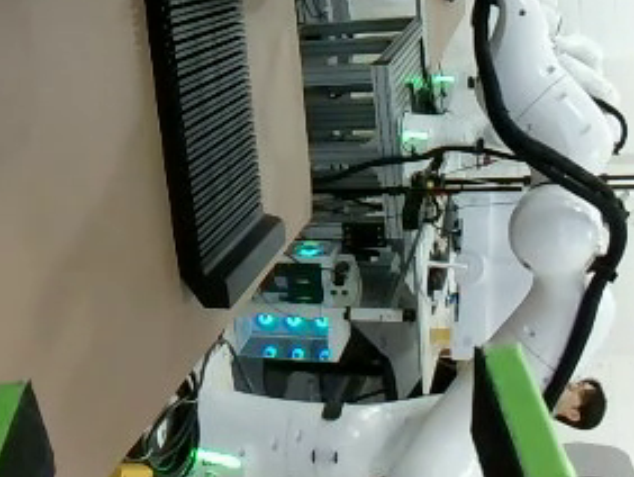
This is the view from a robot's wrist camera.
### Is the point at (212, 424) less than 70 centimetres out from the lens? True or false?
false

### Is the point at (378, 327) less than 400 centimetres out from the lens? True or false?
true

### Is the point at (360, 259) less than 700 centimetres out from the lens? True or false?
true

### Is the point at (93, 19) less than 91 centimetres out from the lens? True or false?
true

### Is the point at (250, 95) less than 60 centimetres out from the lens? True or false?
false

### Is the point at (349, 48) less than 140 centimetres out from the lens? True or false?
false

